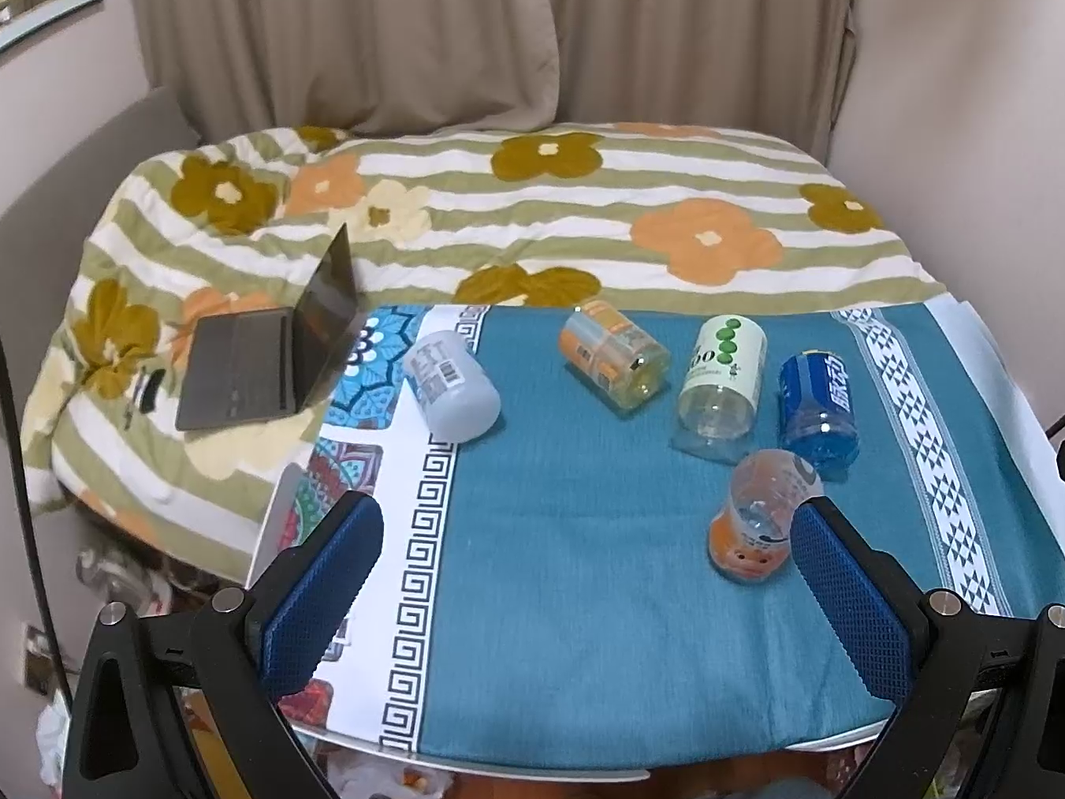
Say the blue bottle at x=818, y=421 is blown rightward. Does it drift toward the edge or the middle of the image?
the edge
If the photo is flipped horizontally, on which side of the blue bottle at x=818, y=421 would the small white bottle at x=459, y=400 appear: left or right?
right
